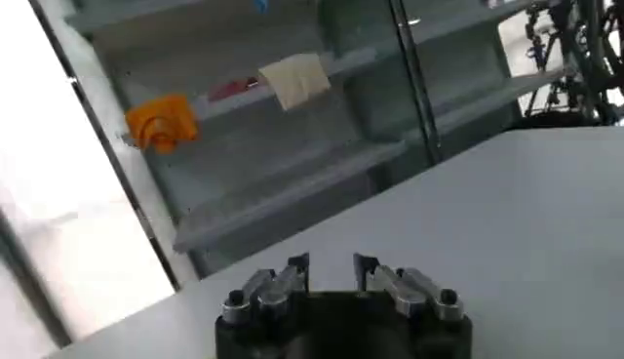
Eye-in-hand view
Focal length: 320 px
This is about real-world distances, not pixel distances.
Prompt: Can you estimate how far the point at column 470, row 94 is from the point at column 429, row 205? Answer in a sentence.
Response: The vector from the point at column 429, row 205 to the point at column 470, row 94 has a length of 150 centimeters.

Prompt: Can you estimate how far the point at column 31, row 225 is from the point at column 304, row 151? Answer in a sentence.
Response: The vector from the point at column 304, row 151 to the point at column 31, row 225 has a length of 124 centimeters.

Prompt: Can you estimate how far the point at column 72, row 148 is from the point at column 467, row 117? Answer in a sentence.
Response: The vector from the point at column 467, row 117 to the point at column 72, row 148 has a length of 169 centimeters.

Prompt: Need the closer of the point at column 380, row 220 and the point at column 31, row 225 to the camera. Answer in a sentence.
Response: In this photo, of the point at column 380, row 220 and the point at column 31, row 225, the one closer to the camera is the point at column 380, row 220.

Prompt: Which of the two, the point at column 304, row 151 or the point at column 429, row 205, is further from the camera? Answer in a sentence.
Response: Checking the point at column 304, row 151 against the point at column 429, row 205, the farther from the camera turns out to be the point at column 304, row 151.

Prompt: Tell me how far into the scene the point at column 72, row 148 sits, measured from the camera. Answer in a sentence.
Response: Measured from the camera, the point at column 72, row 148 is 139 centimeters away.

